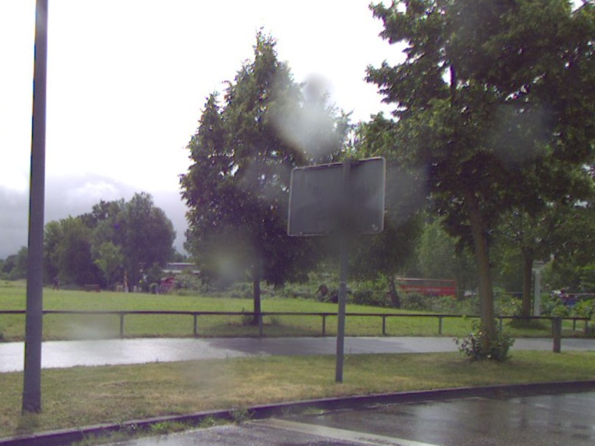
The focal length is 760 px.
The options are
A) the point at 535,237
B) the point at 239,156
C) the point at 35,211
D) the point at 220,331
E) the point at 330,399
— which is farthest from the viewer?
the point at 535,237

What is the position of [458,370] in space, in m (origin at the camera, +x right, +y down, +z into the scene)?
(2.94, 2.69, 15.25)

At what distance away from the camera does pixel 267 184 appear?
22.2 meters

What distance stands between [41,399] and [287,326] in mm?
15980

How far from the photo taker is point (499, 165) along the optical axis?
20.0m

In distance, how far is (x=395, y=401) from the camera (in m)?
11.0

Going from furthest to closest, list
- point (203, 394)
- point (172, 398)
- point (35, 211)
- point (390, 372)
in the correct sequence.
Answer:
point (390, 372)
point (203, 394)
point (172, 398)
point (35, 211)

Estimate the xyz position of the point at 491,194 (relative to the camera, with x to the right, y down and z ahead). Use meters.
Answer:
(4.27, -0.57, 19.11)

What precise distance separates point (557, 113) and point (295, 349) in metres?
6.82

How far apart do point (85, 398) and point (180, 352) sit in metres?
6.54

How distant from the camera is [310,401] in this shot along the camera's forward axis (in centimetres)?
994

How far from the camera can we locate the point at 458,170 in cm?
2005

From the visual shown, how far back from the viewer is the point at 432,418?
961cm

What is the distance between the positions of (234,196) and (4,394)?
44.7 ft

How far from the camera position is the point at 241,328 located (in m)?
22.5

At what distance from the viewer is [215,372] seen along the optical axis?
12.5 m

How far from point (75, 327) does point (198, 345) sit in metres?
4.22

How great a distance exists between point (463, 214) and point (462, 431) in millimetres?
12140

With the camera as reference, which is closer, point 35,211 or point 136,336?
point 35,211

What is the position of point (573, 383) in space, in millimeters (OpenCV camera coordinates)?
(4590, 2701, 14390)

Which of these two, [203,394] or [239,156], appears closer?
[203,394]

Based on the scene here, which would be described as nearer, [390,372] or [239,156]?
[390,372]

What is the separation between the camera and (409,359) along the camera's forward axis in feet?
54.8
